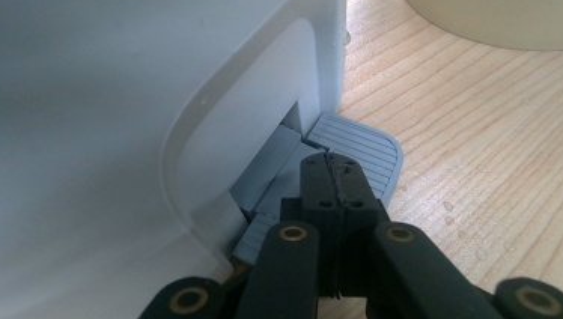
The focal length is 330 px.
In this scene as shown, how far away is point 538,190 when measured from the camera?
0.376 feet

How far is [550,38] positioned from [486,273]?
115 millimetres

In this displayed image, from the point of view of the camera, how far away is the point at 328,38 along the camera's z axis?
10.7 centimetres

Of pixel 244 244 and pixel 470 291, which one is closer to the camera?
pixel 470 291

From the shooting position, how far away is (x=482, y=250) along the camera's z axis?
0.352 feet

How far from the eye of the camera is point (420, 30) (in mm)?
172

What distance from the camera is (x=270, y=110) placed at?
0.099 metres

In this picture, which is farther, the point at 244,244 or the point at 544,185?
the point at 544,185

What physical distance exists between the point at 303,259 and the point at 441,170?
0.089 m

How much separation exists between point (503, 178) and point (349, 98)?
0.072 meters

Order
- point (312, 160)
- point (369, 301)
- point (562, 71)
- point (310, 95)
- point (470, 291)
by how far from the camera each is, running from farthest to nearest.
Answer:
point (562, 71)
point (310, 95)
point (312, 160)
point (369, 301)
point (470, 291)

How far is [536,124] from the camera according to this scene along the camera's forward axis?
0.129 metres

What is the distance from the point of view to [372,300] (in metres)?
0.073

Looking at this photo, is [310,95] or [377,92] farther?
[377,92]

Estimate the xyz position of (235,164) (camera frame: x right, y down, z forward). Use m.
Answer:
(-0.013, 0.002, 0.096)

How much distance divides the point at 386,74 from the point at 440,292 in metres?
0.127

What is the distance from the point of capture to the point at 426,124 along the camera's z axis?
13.9cm

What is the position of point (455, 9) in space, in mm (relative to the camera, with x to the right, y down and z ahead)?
(86, -74, 158)

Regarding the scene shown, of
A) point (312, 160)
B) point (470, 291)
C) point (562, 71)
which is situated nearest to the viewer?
point (470, 291)

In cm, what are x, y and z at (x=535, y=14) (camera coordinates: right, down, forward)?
(11.0, -6.3, 13.8)

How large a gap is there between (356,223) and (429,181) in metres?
0.064

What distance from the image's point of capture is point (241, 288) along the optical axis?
0.064 metres
